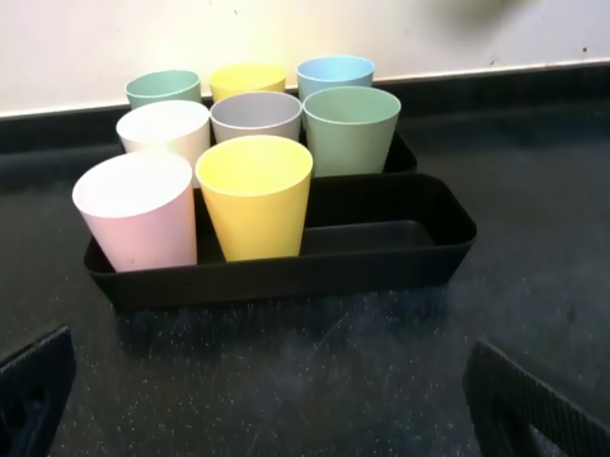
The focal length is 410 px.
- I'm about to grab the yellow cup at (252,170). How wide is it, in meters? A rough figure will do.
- About 0.06 m
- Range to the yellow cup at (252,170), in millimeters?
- About 293 mm
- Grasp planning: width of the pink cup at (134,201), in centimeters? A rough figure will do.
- About 6 cm
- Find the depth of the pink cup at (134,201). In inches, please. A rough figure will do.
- About 11 in
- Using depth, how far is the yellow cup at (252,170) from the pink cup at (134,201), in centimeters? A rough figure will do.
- About 8 cm
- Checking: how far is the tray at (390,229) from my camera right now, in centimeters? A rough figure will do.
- About 33 cm
